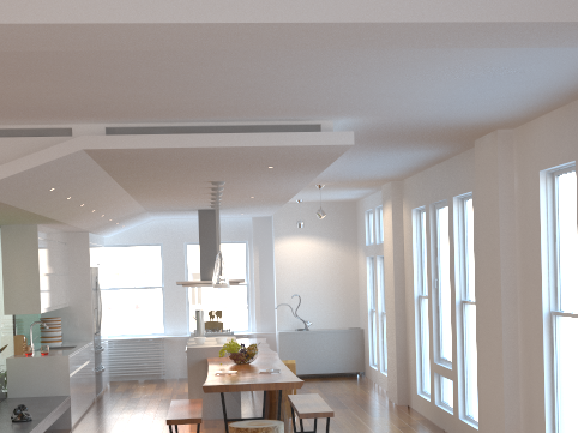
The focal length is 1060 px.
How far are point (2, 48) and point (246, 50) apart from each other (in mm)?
1111

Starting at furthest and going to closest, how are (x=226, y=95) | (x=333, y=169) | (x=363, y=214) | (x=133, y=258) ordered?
(x=133, y=258), (x=363, y=214), (x=333, y=169), (x=226, y=95)

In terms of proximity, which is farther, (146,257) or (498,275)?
(146,257)

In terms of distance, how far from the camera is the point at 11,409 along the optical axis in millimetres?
10686

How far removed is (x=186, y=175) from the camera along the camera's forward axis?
9272mm

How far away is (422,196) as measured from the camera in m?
11.6

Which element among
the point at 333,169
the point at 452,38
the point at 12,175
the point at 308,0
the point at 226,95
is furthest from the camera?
the point at 333,169

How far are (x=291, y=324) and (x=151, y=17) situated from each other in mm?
12747

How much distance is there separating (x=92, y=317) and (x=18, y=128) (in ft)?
24.3

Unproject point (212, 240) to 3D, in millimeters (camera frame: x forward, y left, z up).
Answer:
(14398, 1021, -329)

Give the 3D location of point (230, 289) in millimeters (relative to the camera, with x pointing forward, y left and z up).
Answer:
(17137, 933, -1181)

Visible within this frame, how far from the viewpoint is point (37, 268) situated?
1181cm

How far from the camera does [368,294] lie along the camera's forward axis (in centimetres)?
1575

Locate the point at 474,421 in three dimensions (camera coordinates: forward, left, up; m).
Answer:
(9.68, -1.72, -1.90)

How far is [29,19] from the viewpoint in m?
4.00

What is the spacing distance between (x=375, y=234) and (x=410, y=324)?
2650mm

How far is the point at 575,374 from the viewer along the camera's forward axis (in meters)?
7.00

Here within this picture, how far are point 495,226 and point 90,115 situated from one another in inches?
126

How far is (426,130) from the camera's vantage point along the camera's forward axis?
8025mm

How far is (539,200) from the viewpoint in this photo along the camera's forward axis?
7.49 m

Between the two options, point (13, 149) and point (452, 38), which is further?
point (13, 149)

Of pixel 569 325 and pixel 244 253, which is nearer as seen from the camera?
pixel 569 325

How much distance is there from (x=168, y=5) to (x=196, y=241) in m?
13.1
